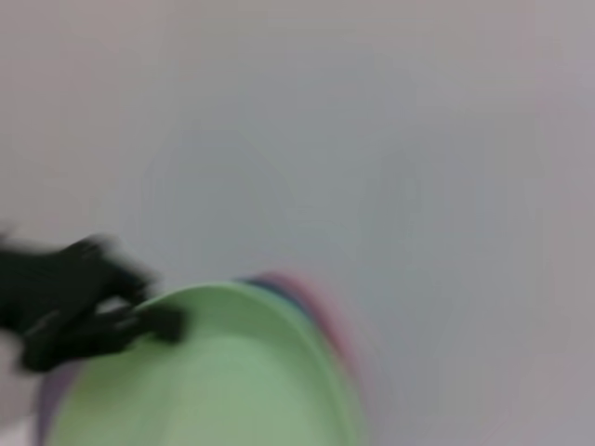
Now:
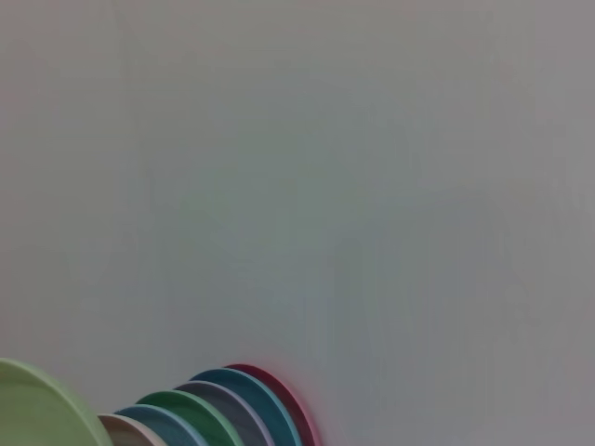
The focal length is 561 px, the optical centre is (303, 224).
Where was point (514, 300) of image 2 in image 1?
[580, 227]
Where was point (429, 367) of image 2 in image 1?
[474, 292]
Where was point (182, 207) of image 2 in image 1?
[212, 106]
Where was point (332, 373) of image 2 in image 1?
[367, 291]
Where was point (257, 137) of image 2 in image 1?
[299, 27]
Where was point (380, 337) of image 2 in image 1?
[422, 258]
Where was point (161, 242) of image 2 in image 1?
[188, 144]
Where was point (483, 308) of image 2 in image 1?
[543, 234]
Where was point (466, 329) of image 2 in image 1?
[520, 255]
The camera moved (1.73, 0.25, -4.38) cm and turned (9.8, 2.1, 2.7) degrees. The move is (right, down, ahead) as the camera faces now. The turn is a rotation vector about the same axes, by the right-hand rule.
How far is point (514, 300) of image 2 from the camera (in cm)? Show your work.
Same point in image 1: (580, 227)
Lens distortion: small
Corrected for the turn = (580, 227) rotated by (-9.8, -2.1, -2.7) degrees = (560, 310)
Shift in x = 560 − 514 = 46 px
Pixels from centre = 560 − 303 = 257 px
Depth = (focal length × move right − pixels from centre × move ahead) ÷ shift = (561 × 1.73 − 257 × (-4.38)) ÷ 46 = (970.53 − (-1125.66)) ÷ 46 = 2096.19 ÷ 46 = 45.6 cm
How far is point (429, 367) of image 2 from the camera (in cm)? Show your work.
Same point in image 1: (474, 292)
Lens distortion: small
Corrected for the turn = (474, 292) rotated by (-9.8, -2.1, -2.7) degrees = (463, 383)
Shift in x = 463 − 429 = 34 px
Pixels from centre = 463 − 303 = 160 px
Depth = (focal length × move right − pixels from centre × move ahead) ÷ shift = (561 × 1.73 − 160 × (-4.38)) ÷ 34 = (970.53 − (-700.8)) ÷ 34 = 1671.33 ÷ 34 = 49.2 cm
